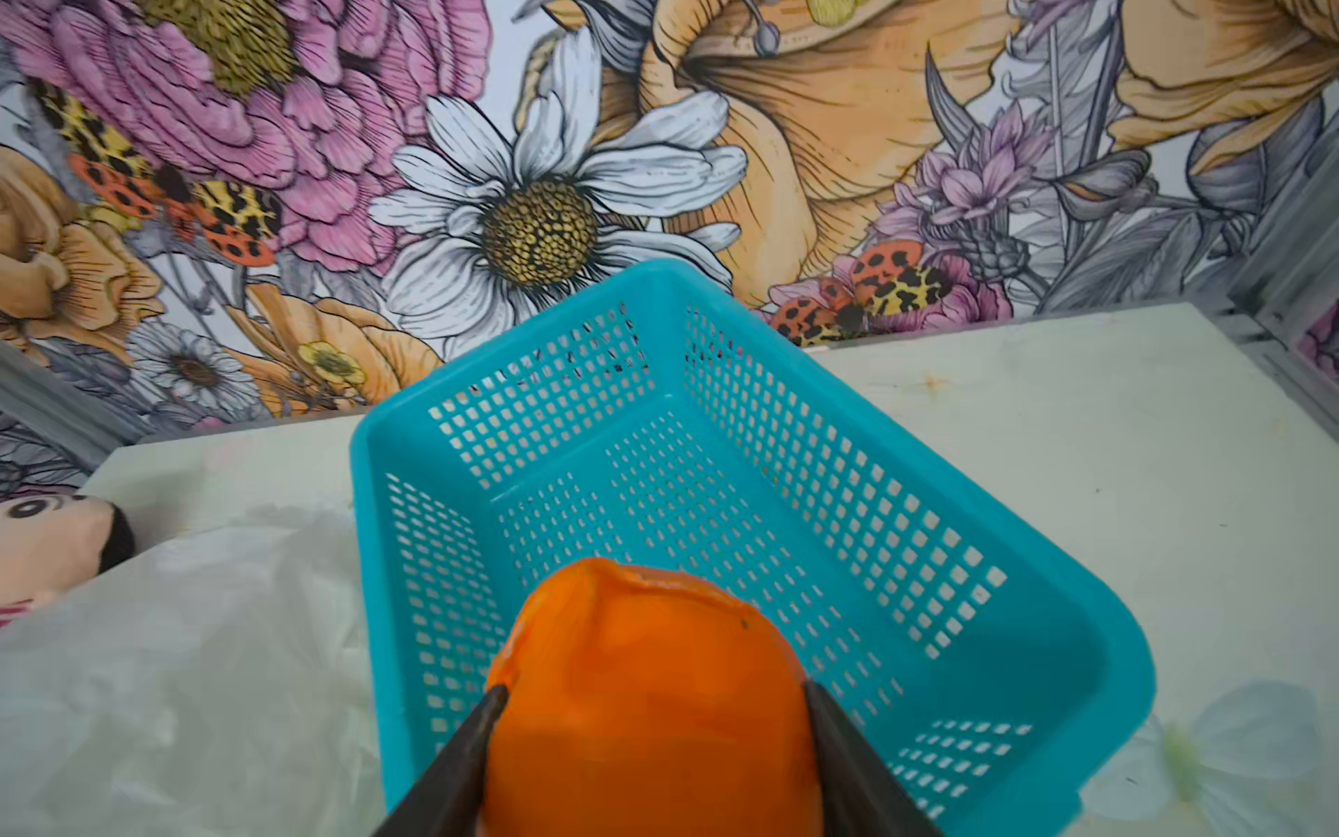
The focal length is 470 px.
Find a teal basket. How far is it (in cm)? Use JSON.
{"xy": [639, 431], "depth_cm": 40.1}
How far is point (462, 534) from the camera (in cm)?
33.5
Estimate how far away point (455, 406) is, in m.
0.348
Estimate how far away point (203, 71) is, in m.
0.314
